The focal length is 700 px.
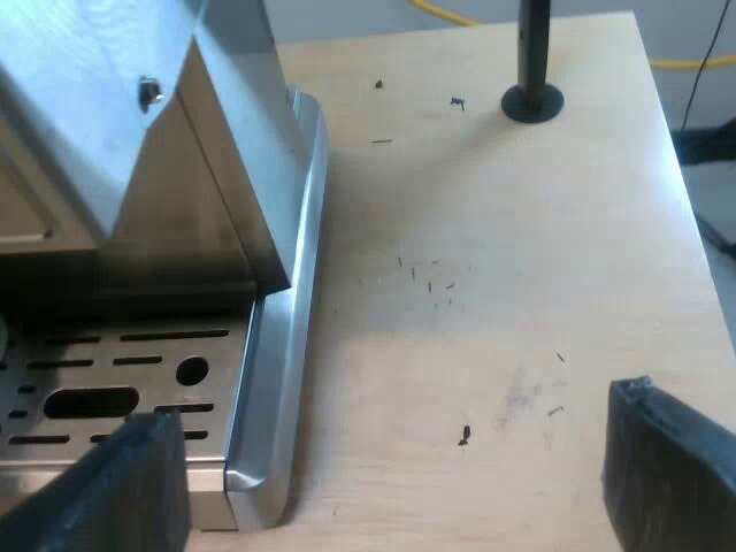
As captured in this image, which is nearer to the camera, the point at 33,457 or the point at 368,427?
the point at 33,457

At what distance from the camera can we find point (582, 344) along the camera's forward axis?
442 millimetres

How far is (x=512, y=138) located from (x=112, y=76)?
1.241ft

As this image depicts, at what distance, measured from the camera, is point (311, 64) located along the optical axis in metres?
0.65

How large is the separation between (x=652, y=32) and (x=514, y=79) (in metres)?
0.56

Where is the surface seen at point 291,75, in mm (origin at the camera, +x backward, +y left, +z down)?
(-642, 79, -195)

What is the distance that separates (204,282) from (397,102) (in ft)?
0.86

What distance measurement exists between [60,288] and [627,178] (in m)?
0.40

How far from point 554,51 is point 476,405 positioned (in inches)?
13.55

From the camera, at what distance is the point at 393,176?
0.55 metres

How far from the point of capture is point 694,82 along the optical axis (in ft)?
3.65

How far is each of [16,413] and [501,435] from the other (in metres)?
0.28

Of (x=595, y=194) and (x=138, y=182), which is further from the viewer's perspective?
(x=595, y=194)

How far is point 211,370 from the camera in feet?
1.31

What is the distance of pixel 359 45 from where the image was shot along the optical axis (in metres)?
0.65

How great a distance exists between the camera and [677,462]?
88 mm

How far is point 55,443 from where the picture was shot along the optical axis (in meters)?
0.39

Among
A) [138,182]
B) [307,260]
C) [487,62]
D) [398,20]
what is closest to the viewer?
[138,182]

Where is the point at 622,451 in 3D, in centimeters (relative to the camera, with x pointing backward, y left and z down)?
(-10.3, -3.5, 2.4)

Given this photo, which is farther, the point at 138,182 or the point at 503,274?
the point at 503,274

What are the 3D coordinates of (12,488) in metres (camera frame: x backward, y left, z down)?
(-0.382, 0.198, 0.108)

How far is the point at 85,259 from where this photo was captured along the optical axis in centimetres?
41.4

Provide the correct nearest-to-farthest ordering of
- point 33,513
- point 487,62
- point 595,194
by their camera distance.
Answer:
point 33,513 < point 595,194 < point 487,62
